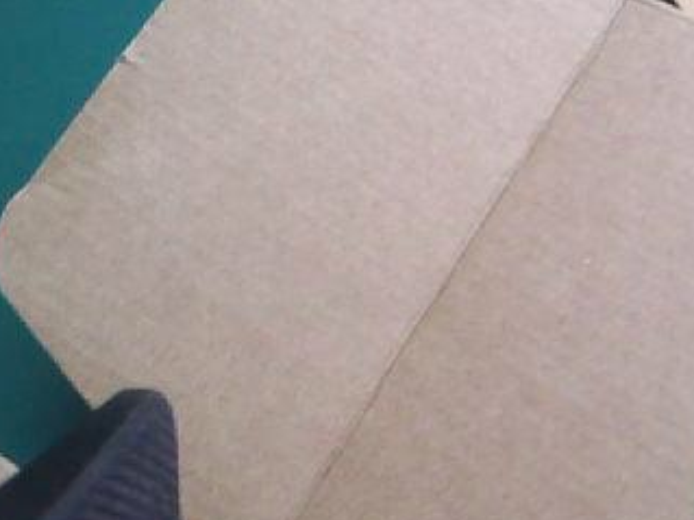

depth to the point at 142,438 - 0.110 m
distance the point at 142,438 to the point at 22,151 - 0.287 m
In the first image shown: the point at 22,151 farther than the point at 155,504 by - 0.261 m
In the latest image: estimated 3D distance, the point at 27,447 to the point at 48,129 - 0.121 m
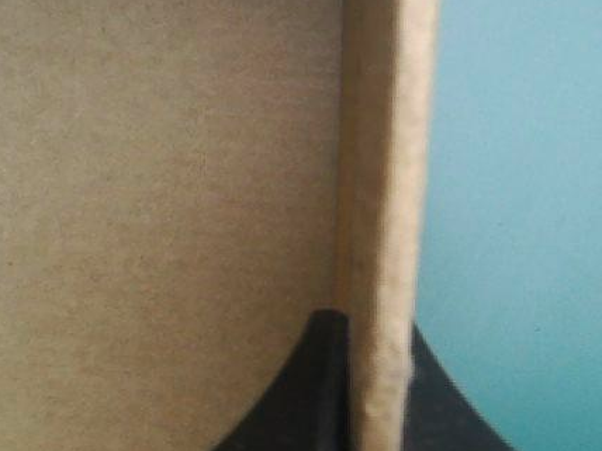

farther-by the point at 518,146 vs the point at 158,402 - 0.035 m
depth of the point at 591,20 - 0.215 m
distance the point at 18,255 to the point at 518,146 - 0.147 m
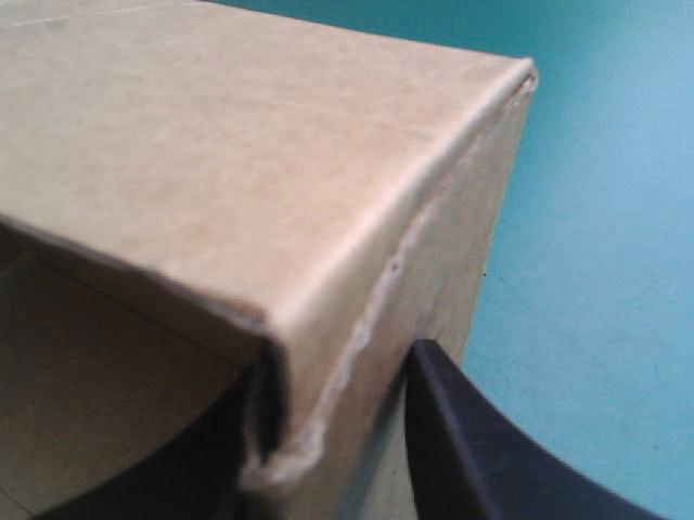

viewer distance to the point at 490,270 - 0.298 m
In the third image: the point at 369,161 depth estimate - 0.093 m
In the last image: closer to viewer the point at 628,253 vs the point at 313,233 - the point at 313,233
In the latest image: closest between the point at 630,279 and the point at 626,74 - the point at 630,279
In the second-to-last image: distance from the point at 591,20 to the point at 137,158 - 0.148 m
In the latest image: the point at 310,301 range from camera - 0.069 m
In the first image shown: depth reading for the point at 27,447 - 0.312 m
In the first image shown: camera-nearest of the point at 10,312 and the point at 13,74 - the point at 10,312
